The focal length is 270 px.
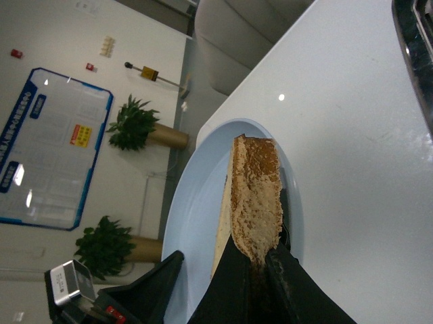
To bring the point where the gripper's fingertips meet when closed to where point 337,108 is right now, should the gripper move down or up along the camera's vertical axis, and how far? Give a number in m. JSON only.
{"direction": "up", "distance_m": 0.121}

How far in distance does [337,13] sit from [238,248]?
59.5 centimetres

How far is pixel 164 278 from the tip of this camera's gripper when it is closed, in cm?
18.4

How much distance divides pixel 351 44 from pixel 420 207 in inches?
11.98

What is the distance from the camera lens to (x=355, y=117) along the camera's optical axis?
1.406ft

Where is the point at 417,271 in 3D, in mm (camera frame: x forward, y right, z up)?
(306, 229, -122)

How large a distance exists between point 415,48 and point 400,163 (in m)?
0.22

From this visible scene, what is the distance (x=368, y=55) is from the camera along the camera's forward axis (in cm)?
43.4

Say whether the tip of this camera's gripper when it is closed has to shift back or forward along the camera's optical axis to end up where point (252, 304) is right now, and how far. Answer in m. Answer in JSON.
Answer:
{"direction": "back", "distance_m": 0.039}

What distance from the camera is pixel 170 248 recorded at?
0.951 feet

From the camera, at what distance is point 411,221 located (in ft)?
1.06

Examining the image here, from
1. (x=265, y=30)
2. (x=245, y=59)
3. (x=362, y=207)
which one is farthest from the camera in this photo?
(x=245, y=59)

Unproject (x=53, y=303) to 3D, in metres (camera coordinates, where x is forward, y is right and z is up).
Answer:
(0.231, -0.142, -0.120)

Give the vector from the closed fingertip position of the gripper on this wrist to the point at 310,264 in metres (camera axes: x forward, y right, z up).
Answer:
(0.338, 0.144, -0.140)

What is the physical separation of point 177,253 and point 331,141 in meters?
0.33

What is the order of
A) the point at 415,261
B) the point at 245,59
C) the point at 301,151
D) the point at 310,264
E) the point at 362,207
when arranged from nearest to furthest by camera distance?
1. the point at 415,261
2. the point at 362,207
3. the point at 310,264
4. the point at 301,151
5. the point at 245,59

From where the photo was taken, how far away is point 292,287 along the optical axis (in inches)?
2.58

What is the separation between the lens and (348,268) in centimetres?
37.9

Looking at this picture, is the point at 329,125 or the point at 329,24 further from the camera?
the point at 329,24

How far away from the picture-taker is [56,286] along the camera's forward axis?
241 mm

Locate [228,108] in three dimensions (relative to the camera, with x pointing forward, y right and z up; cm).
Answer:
(84.6, 3.4, 17.9)

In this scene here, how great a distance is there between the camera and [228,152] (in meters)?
0.26

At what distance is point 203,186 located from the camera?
288 mm

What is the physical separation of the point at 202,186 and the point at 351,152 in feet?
0.86

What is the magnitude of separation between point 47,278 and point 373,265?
37.8 cm

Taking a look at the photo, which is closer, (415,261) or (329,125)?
(415,261)
